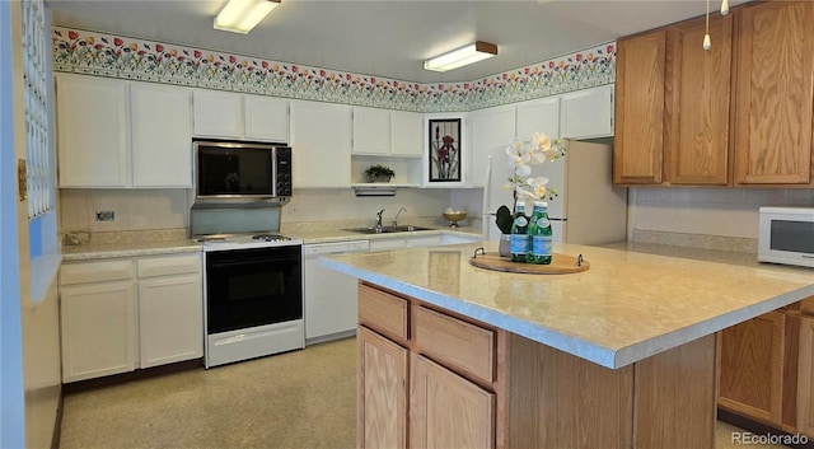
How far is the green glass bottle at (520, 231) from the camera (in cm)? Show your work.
Edges: (520, 200), (520, 262)
Real span ≈ 25.5 cm
Span in pixels = 262 − 200 = 62 px
Focal length ≈ 480 px
Distance from the camera = focal length × real span / span in pixels = 480 × 25.5 / 62 = 197.4 cm
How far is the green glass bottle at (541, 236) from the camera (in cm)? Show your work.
Edges: (540, 201), (540, 264)
Real span ≈ 25.2 cm
Span in pixels = 264 − 201 = 63 px
Distance from the camera = focal length × real span / span in pixels = 480 × 25.2 / 63 = 192.0 cm
